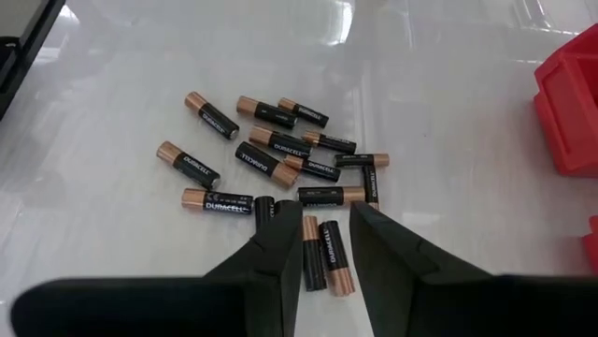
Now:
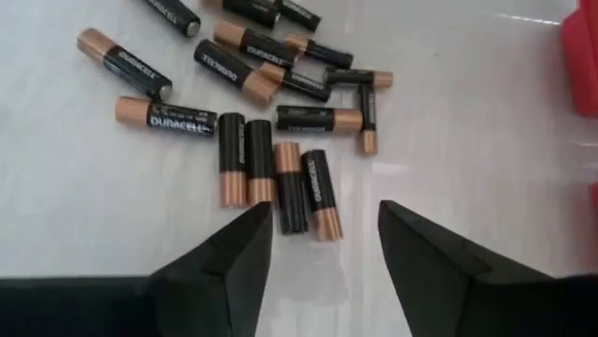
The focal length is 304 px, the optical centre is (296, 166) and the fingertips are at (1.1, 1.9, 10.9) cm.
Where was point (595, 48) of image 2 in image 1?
[558, 123]
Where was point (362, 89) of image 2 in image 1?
[364, 169]
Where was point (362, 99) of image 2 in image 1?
[365, 178]
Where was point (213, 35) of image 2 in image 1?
[248, 137]
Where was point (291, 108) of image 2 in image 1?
[308, 189]
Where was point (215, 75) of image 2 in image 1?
[251, 166]
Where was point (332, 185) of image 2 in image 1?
[344, 249]
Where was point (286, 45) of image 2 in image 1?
[303, 140]
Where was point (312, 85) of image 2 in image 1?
[324, 170]
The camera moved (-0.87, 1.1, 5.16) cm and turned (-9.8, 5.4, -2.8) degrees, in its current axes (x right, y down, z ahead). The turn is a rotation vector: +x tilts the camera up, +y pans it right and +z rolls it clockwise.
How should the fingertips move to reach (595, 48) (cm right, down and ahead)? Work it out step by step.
Match in image 1: (558, 123)
Lens distortion: small
Corrected for the turn = (558, 123) rotated by (9.8, -5.4, 2.8) degrees = (522, 85)
Shift in x = 522 − 595 = -73 px
Pixels from centre = 522 − 296 = 226 px
Depth = (focal length × move right − pixels from centre × move ahead) ÷ shift = (304 × (-0.87) − 226 × 5.16) ÷ (-73) = (-264.48 − 1166.16) ÷ (-73) = -1430.64 ÷ (-73) = 19.6 cm
Right of the camera = (x − centre x) × depth ÷ focal length = (595 − 296) × 19.6 ÷ 304 = 19.3 cm
Down from the camera = (y − centre y) × depth ÷ focal length = (48 − 166) × 19.6 ÷ 304 = -7.6 cm
Offset = (right, down, depth) − fingertips = (19.3, -7.6, 19.6) − (1.1, 1.9, 10.9) = (18.2, -9.5, 8.7) cm
Between the fingers? no
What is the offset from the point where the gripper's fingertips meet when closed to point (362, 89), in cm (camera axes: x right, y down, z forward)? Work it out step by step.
Match in image 1: (364, 169)
Lens distortion: small
Corrected for the turn = (364, 169) rotated by (9.8, -5.4, 2.8) degrees = (336, 120)
Shift in y = 120 − 89 = 31 px
Pixels from centre = 120 − 166 = -46 px
Depth = (focal length × move down − pixels from centre × move ahead) ÷ shift = (304 × 1.1 − (-46) × 5.16) ÷ 31 = (334.4 − (-237.36)) ÷ 31 = 571.76 ÷ 31 = 18.4 cm
Right of the camera = (x − centre x) × depth ÷ focal length = (362 − 296) × 18.4 ÷ 304 = 4.0 cm
Down from the camera = (y − centre y) × depth ÷ focal length = (89 − 166) × 18.4 ÷ 304 = -4.7 cm
Offset = (right, down, depth) − fingertips = (4.0, -4.7, 18.4) − (1.1, 1.9, 10.9) = (2.9, -6.6, 7.5) cm
Between the fingers? no
